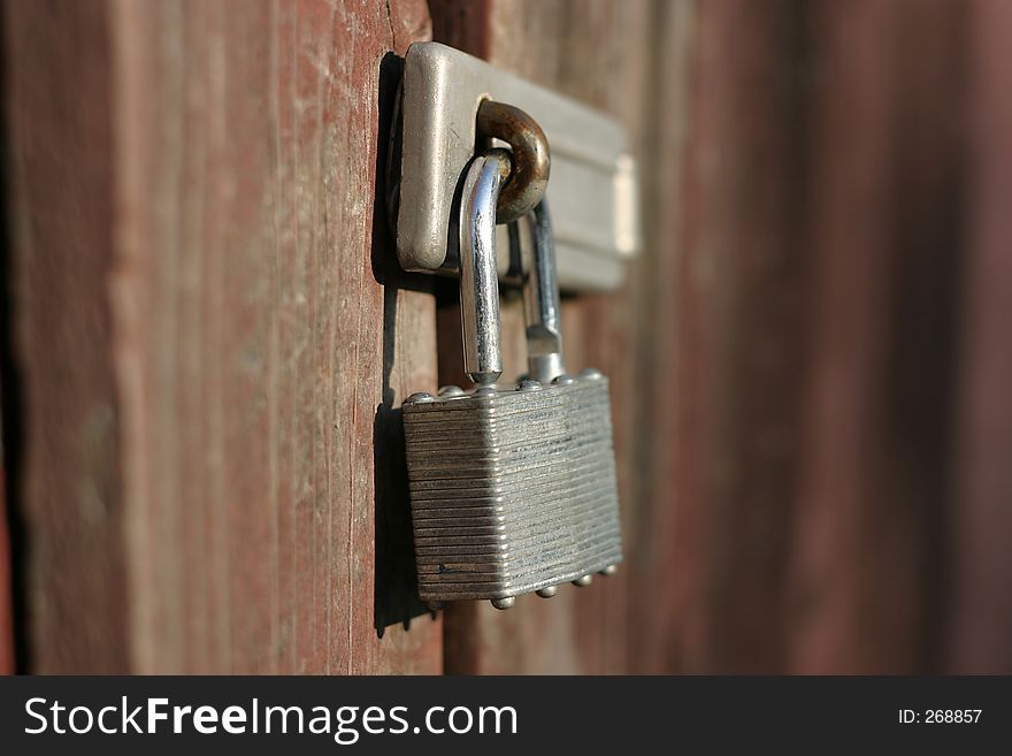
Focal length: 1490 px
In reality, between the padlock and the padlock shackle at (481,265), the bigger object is the padlock.
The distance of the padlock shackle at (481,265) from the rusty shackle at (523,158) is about 0.7 in.
